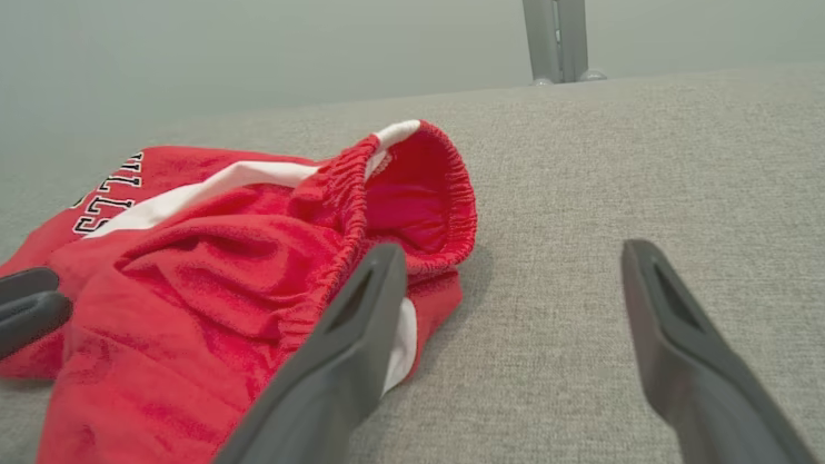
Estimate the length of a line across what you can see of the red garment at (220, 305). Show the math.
Actual span ≈ 15.5 cm
Edges: (41, 439), (446, 137)
Span in the image = √((446 − 41)² + (439 − 137)²) = 505 px
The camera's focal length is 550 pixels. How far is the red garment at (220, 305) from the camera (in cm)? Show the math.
Distance = focal length × actual span ÷ span in the image = 550 × 15.5 ÷ 505 = 16.9 cm
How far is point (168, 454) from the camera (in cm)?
14.2
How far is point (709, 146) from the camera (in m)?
0.291
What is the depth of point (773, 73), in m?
0.366
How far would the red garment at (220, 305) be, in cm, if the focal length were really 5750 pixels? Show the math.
Distance = focal length × actual span ÷ span in the image = 5750 × 15.5 ÷ 505 = 176.5 cm
